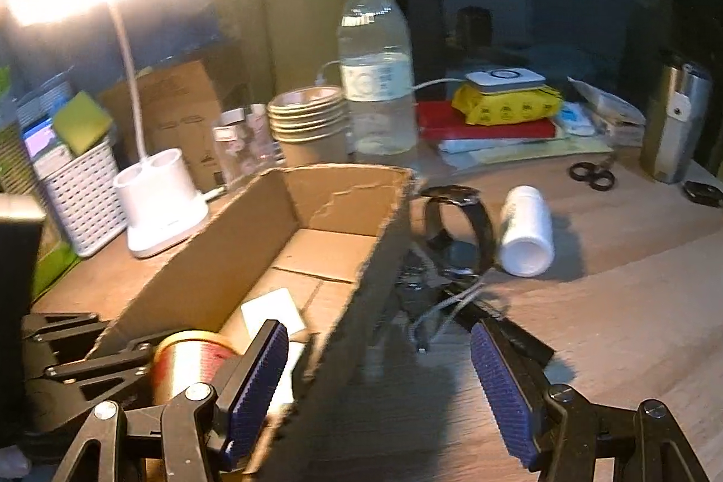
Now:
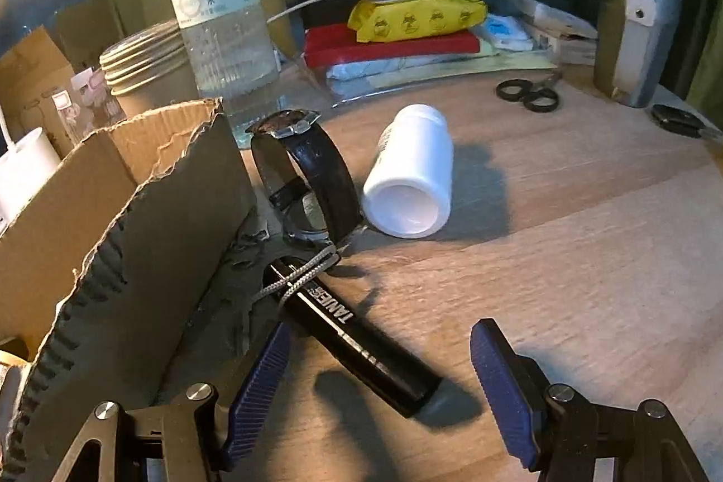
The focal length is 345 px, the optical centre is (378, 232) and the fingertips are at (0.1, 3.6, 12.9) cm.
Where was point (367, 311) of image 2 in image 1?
[501, 319]
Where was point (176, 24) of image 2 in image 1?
[343, 94]
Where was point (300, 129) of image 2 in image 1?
[472, 201]
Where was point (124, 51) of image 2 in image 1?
[300, 109]
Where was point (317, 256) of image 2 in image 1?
[476, 284]
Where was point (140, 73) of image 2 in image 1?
[313, 129]
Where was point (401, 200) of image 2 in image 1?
[525, 251]
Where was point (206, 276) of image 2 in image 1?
[389, 292]
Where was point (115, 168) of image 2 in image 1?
[282, 201]
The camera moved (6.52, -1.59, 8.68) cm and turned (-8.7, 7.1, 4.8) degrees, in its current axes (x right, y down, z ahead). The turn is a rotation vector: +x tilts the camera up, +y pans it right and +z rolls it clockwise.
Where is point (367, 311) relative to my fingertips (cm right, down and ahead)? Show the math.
Same point in image 1: (501, 319)
Lens distortion: too large to triangulate
Depth by eye ≈ 14.9 cm
Right of the camera = (x - centre x) × depth / focal length = (367 - 378) × 14.9 / 345 = -0.5 cm
Down from the camera = (y - centre y) × depth / focal length = (311 - 232) × 14.9 / 345 = 3.4 cm
From the fingertips = (right, down, depth) - fingertips = (-0.5, 3.4, 14.9) - (0.1, 3.6, 12.9) = (-0.6, -0.2, 2.0) cm
Would the fingertips close on that exact spot? no
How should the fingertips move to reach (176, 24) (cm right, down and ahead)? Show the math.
Same point in image 1: (343, 94)
Lens distortion: too large to triangulate
Depth by eye ≈ 18.3 cm
Right of the camera ≈ -14.6 cm
Down from the camera ≈ -15.1 cm
From the fingertips = (right, down, depth) - fingertips = (-14.6, -15.1, 18.3) - (0.1, 3.6, 12.9) = (-14.7, -18.7, 5.4) cm
Would the fingertips close on that exact spot? no
